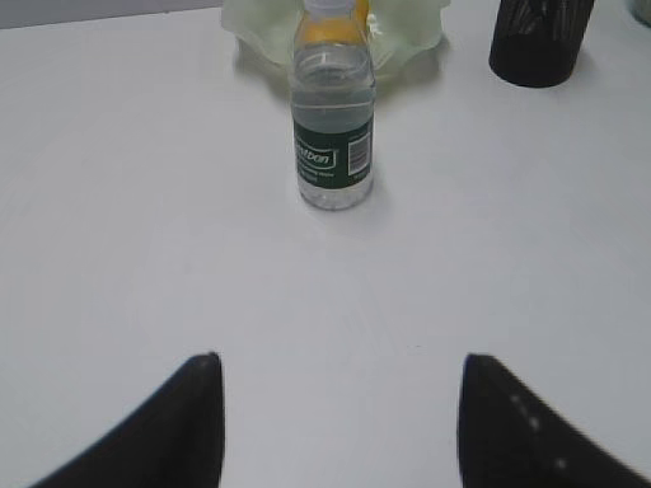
1. Distance the end effector must still advance to draw level with the bottle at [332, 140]?
A. 316 millimeters
B. 152 millimeters
A. 316 millimeters
2. am I lined up on the bottle to within 50 millimeters
A. Yes
B. No
A. Yes
